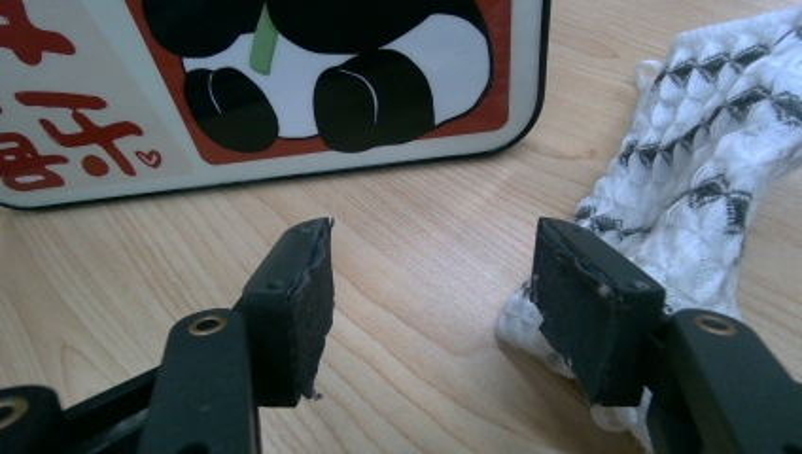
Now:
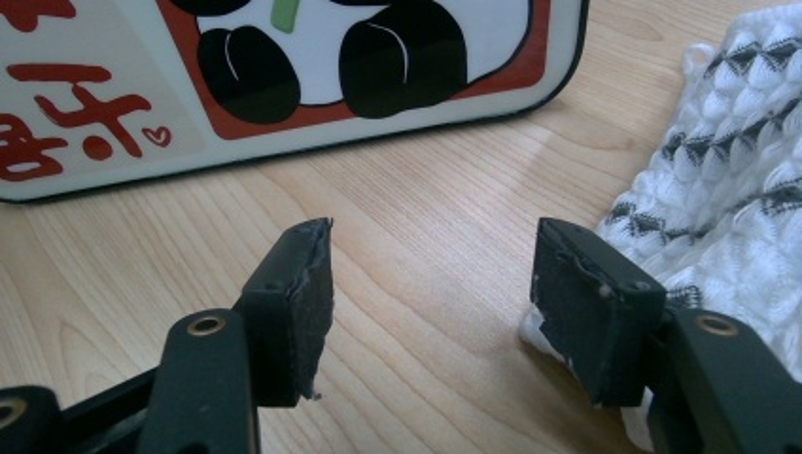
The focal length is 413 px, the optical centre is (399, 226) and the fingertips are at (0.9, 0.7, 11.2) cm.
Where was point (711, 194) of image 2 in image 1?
[660, 194]
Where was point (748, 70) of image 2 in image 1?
[687, 83]
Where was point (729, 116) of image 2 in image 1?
[672, 123]
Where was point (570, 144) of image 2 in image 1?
[539, 156]
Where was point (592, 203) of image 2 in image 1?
[559, 208]
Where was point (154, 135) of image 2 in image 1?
[146, 157]
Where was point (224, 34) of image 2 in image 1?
[207, 74]
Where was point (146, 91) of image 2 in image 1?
[138, 119]
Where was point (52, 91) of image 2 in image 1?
[54, 115]
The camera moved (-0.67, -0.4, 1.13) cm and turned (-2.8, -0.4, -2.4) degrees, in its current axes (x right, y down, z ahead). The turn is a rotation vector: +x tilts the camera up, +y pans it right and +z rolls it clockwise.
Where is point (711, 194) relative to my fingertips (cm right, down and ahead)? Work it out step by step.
Match in image 1: (660, 194)
Lens distortion: small
Corrected for the turn = (660, 194) rotated by (2.8, 0.4, 2.4) degrees = (667, 185)
Parallax in x = 667 − 711 = -44 px
Pixels from centre = 667 − 399 = 268 px
Depth = (focal length × move right − pixels from centre × move ahead) / parallax = (413 × (-0.67) − 268 × 1.13) / (-44) = (-276.71 − 302.84) / (-44) = -579.55 / (-44) = 13.2 cm
Right of the camera = (x − centre x) × depth / focal length = (711 − 399) × 13.2 / 413 = 10.0 cm
Down from the camera = (y − centre y) × depth / focal length = (194 − 226) × 13.2 / 413 = -1.0 cm
Offset = (right, down, depth) − fingertips = (10.0, -1.0, 13.2) − (0.9, 0.7, 11.2) = (9.1, -1.7, 2.0) cm
Between the fingers? no
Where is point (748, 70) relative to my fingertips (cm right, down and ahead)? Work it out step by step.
Match in image 1: (687, 83)
Lens distortion: small
Corrected for the turn = (687, 83) rotated by (2.8, 0.4, 2.4) degrees = (703, 72)
Parallax in x = 703 − 748 = -45 px
Pixels from centre = 703 − 399 = 304 px
Depth = (focal length × move right − pixels from centre × move ahead) / parallax = (413 × (-0.67) − 304 × 1.13) / (-45) = (-276.71 − 343.52) / (-45) = -620.23 / (-45) = 13.8 cm
Right of the camera ≈ 11.8 cm
Down from the camera ≈ -5.3 cm
Offset = (right, down, depth) − fingertips = (11.8, -5.3, 13.8) − (0.9, 0.7, 11.2) = (10.9, -6.0, 2.6) cm
Between the fingers? no
